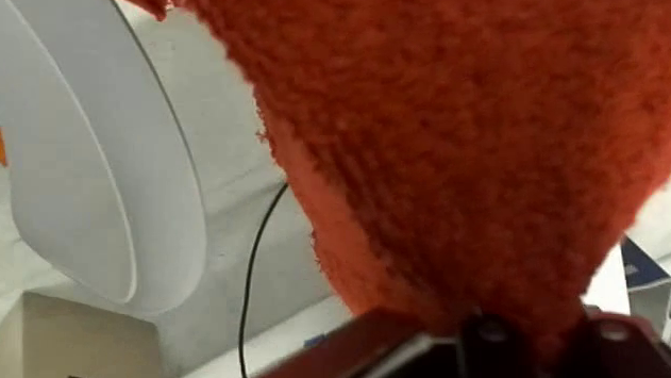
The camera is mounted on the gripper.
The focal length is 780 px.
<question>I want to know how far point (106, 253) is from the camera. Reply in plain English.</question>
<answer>Point (106, 253) sits about 47.3 cm away.</answer>
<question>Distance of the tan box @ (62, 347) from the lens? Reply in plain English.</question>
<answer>I'd say 138.2 cm.</answer>
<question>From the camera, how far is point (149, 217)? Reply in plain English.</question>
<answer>The depth is 41.1 cm.</answer>
